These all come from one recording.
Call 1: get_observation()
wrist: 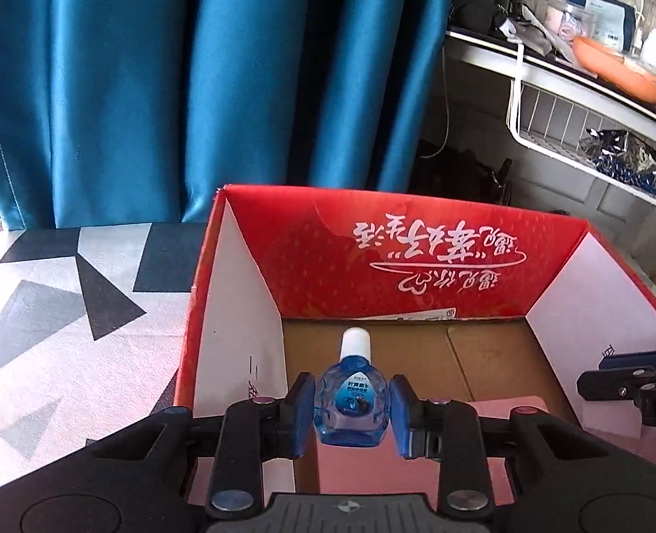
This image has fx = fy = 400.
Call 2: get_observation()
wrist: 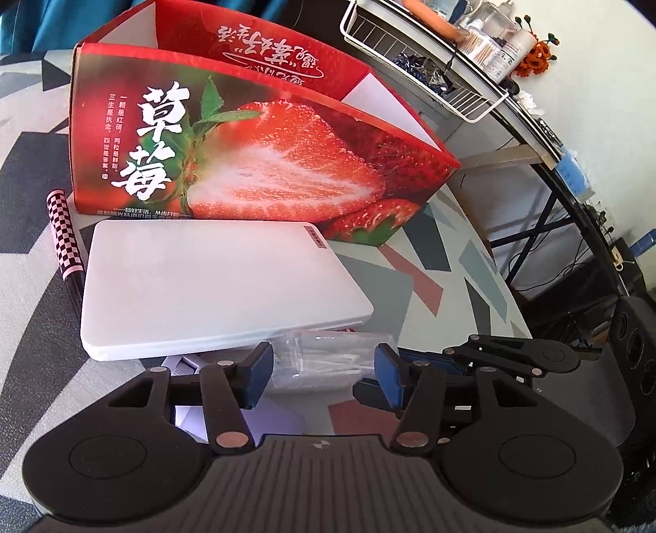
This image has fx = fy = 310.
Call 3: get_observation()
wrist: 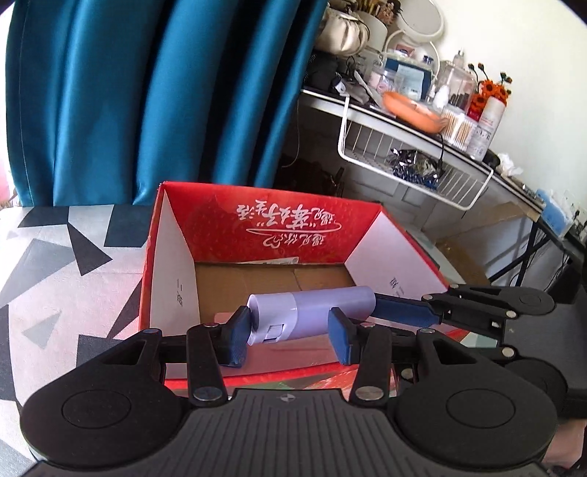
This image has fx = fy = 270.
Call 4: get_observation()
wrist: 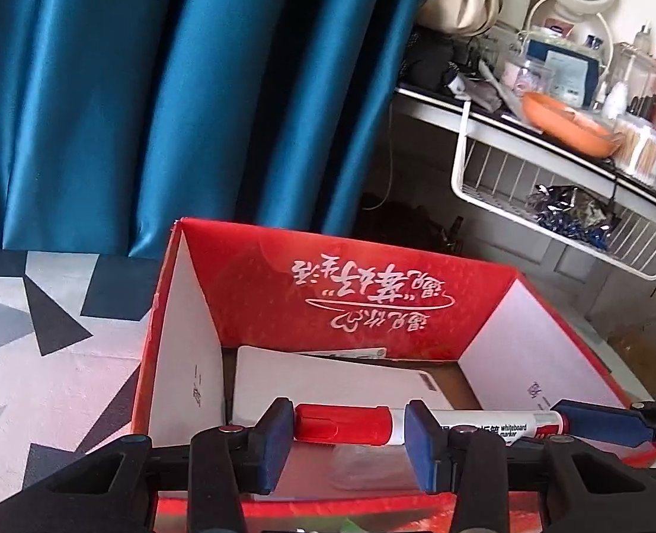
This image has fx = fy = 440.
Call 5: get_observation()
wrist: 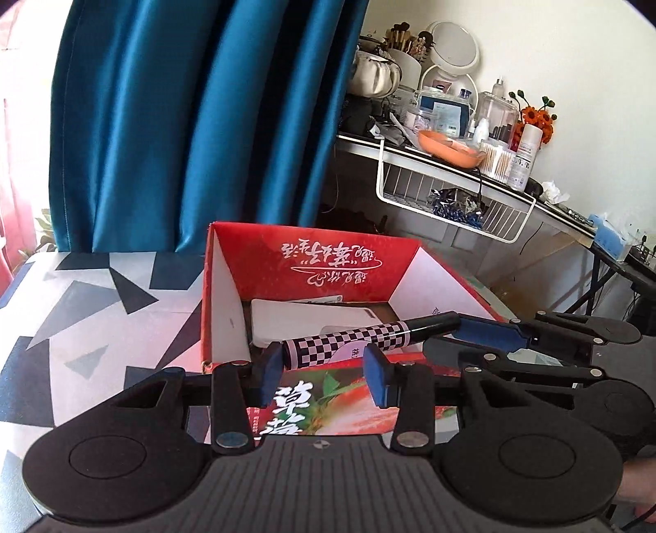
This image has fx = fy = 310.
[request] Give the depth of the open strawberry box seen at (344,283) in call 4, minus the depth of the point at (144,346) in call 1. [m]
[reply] 0.064 m.
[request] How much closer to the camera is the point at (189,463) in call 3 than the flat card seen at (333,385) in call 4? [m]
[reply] 0.309 m.
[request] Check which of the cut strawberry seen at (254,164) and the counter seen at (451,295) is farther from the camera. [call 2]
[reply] The counter.
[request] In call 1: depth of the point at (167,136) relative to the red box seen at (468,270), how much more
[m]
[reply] 0.049 m.
